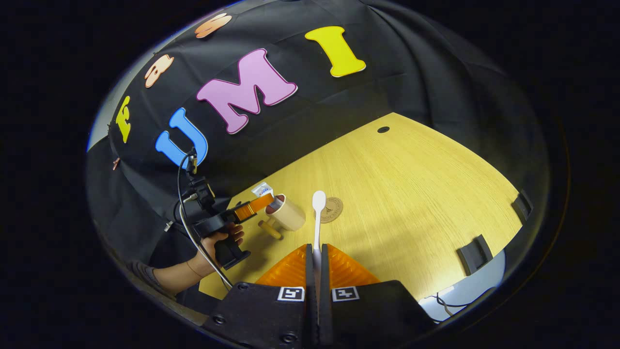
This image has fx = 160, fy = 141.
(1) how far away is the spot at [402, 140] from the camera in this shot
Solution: Roughly 457 millimetres from the viewpoint.
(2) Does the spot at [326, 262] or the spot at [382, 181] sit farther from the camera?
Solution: The spot at [382, 181] is further.
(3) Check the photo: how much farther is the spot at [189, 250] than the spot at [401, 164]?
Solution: Approximately 202 millimetres.
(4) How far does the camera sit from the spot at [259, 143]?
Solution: Its depth is about 694 millimetres.
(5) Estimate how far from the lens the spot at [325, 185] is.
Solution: That's 526 millimetres.
